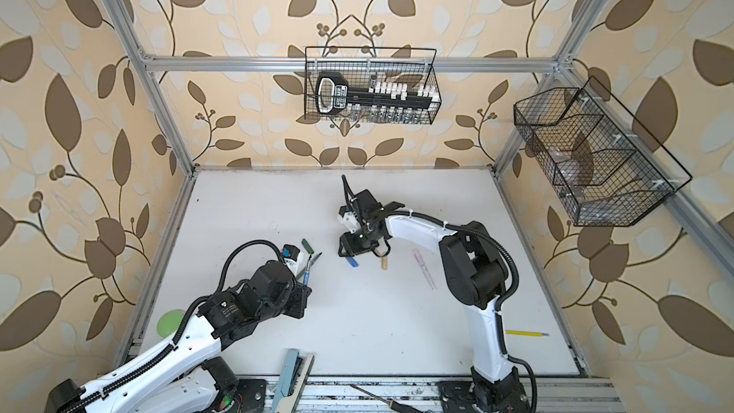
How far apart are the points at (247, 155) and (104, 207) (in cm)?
52.2
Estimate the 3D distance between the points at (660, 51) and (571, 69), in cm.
23.1
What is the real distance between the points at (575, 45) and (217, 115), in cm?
106.0
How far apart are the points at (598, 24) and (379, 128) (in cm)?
61.7
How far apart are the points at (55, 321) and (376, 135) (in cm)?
99.7
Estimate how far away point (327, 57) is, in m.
0.931
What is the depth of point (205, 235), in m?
1.054
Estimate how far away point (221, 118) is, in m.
1.094
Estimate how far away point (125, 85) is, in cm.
89.1
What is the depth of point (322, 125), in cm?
112.9
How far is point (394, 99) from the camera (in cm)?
83.6
